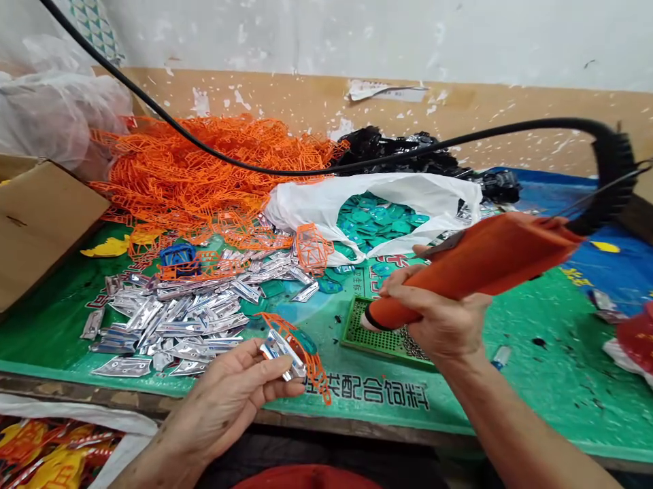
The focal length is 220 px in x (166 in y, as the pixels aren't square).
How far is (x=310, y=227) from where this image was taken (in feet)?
1.324

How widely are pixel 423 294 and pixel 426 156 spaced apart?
651 millimetres

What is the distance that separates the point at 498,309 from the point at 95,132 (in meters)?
0.871

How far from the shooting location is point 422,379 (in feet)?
0.895

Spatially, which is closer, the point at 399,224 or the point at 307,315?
the point at 307,315

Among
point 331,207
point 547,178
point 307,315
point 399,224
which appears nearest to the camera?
point 307,315

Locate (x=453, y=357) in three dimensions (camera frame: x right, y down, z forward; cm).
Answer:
(10.0, 12.0, 17.7)

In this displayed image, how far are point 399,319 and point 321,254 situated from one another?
0.636 feet

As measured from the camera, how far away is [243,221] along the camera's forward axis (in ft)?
1.604

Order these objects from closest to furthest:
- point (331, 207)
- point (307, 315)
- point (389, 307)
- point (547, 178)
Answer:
point (389, 307) < point (307, 315) < point (331, 207) < point (547, 178)

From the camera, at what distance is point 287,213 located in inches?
16.99

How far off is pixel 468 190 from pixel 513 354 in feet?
1.213

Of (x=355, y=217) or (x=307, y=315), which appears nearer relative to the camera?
(x=307, y=315)

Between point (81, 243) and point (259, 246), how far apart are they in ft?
1.079

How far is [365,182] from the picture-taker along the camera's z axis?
0.435 metres

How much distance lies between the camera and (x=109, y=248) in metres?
0.390

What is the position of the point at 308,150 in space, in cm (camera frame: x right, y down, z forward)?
(-4.5, -30.2, 52.3)

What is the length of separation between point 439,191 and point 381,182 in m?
0.140

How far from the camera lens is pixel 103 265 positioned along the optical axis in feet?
1.200

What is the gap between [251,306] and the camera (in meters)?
0.326

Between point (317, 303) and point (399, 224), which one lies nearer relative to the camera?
point (317, 303)

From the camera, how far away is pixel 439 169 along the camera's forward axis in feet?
2.007

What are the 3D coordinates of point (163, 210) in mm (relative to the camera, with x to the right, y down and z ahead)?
(-362, -101, 454)
